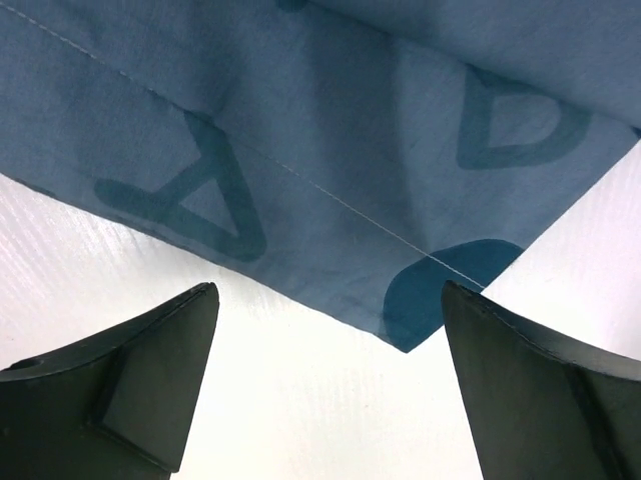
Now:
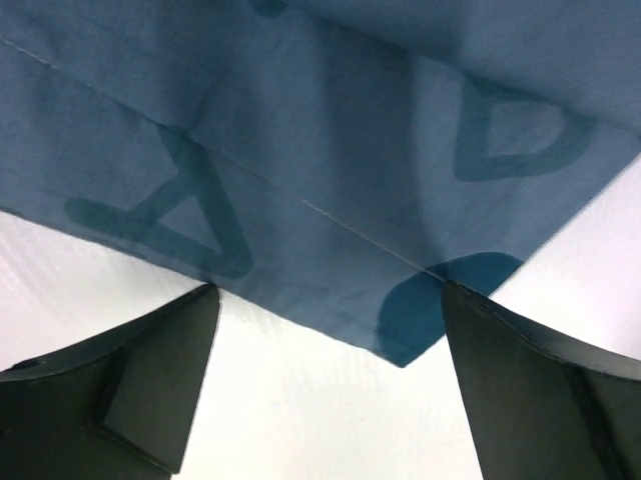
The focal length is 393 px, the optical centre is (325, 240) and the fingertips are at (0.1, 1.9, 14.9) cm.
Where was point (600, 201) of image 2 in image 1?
[596, 191]
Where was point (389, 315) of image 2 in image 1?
[394, 299]
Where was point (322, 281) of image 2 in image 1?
[331, 264]
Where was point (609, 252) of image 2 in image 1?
[606, 241]
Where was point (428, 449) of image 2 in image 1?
[430, 439]
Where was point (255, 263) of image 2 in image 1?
[269, 246]
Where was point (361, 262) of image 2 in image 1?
[369, 246]
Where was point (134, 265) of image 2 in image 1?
[155, 246]
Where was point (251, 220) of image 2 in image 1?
[267, 204]
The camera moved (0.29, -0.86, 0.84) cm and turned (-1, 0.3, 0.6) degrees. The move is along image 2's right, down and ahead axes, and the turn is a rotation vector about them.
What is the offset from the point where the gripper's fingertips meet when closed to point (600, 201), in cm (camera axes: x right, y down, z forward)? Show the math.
In image 1: (596, 191)
Lens distortion: small
With the camera's turn undone = (596, 191) rotated by (1, -0.3, -0.6) degrees = (593, 181)
Disparity in y = 181 − 201 = -20 px
Pixels from centre = 181 − 240 = -59 px
Depth = (focal length × move down − pixels from centre × move ahead) ÷ disparity = (393 × (-0.86) − (-59) × 0.84) ÷ (-20) = (-337.98 − (-49.56)) ÷ (-20) = -288.42 ÷ (-20) = 14.4 cm
Right of the camera = (x − centre x) × depth ÷ focal length = (600 − 325) × 14.4 ÷ 393 = 10.1 cm
Down from the camera = (y − centre y) × depth ÷ focal length = (201 − 240) × 14.4 ÷ 393 = -1.4 cm
Offset = (right, down, depth) − fingertips = (10.1, -1.4, 14.4) − (0.1, 1.9, 14.9) = (10.0, -3.3, -0.5) cm
Between the fingers? no
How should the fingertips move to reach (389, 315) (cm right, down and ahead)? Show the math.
In image 1: (394, 299)
Lens distortion: small
With the camera's turn undone = (394, 299) rotated by (1, -0.3, -0.6) degrees = (392, 291)
Disparity in y = 291 − 315 = -24 px
Pixels from centre = 291 − 240 = 51 px
Depth = (focal length × move down − pixels from centre × move ahead) ÷ disparity = (393 × (-0.86) − 51 × 0.84) ÷ (-24) = (-337.98 − 42.84) ÷ (-24) = -380.82 ÷ (-24) = 15.9 cm
Right of the camera = (x − centre x) × depth ÷ focal length = (389 − 325) × 15.9 ÷ 393 = 2.6 cm
Down from the camera = (y − centre y) × depth ÷ focal length = (315 − 240) × 15.9 ÷ 393 = 3.0 cm
Offset = (right, down, depth) − fingertips = (2.6, 3.0, 15.9) − (0.1, 1.9, 14.9) = (2.5, 1.1, 1.0) cm
Between the fingers? maybe
